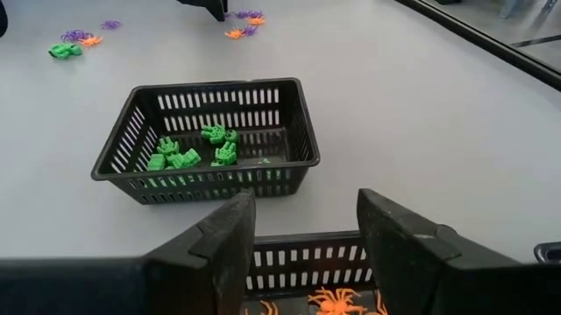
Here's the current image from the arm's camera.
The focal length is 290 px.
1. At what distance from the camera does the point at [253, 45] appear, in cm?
Roughly 43.6 centimeters.
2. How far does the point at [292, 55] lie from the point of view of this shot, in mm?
That's 413 millimeters.
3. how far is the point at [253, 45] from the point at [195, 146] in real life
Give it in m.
Estimated: 0.230 meters.
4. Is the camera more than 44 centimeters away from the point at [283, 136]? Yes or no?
no
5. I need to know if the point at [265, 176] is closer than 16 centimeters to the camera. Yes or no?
no
